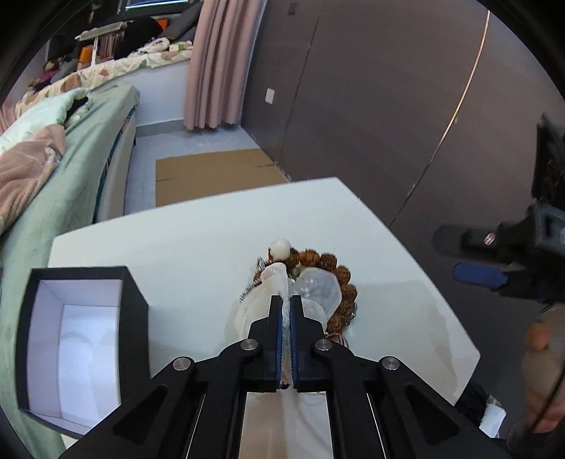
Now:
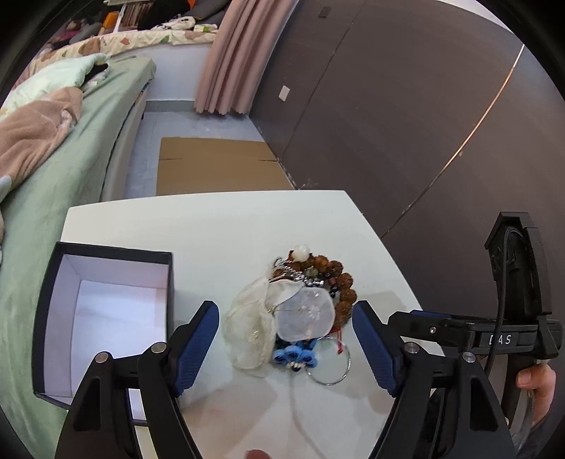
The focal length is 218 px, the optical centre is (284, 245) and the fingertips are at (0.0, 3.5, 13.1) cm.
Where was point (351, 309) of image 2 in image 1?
[352, 308]
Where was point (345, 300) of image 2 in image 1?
[342, 298]
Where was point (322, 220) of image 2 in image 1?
[313, 212]
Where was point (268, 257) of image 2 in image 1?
[252, 262]
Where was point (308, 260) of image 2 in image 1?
[291, 257]
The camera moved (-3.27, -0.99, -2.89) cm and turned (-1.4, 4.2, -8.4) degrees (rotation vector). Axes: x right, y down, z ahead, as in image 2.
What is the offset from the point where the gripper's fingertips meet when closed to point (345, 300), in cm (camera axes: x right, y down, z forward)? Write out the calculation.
In image 1: (342, 298)
Lens distortion: small
Corrected for the turn = (342, 298) rotated by (1.4, -4.2, 8.4) degrees = (317, 298)
Shift in x = 317 - 345 = -28 px
Pixels from centre = 317 - 284 = 33 px
Depth = (focal length * move right - pixels from centre * move ahead) / shift = (218 * (-3.27) - 33 * (-2.89)) / (-28) = (-712.86 - (-95.37)) / (-28) = -617.49 / (-28) = 22.1 cm
Right of the camera ~ 6.5 cm
Down from the camera ~ 5.9 cm
From the fingertips = (right, down, depth) - fingertips = (6.5, 5.9, 22.1) - (0.0, 3.5, 13.1) = (6.5, 2.4, 9.0) cm
Between the fingers? no
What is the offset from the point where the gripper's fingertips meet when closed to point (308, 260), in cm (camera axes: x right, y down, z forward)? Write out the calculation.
In image 1: (291, 257)
Lens distortion: small
Corrected for the turn = (291, 257) rotated by (1.4, -4.2, 8.4) degrees = (274, 251)
Shift in x = 274 - 308 = -34 px
Pixels from centre = 274 - 284 = -10 px
Depth = (focal length * move right - pixels from centre * move ahead) / shift = (218 * (-3.27) - (-10) * (-2.89)) / (-34) = (-712.86 - 28.9) / (-34) = -741.76 / (-34) = 21.8 cm
Right of the camera = (x - centre x) * depth / focal length = (308 - 284) * 21.8 / 218 = 2.4 cm
Down from the camera = (y - centre y) * depth / focal length = (260 - 245) * 21.8 / 218 = 1.5 cm
From the fingertips = (right, down, depth) - fingertips = (2.4, 1.5, 21.8) - (0.0, 3.5, 13.1) = (2.4, -2.0, 8.7) cm
Between the fingers? no
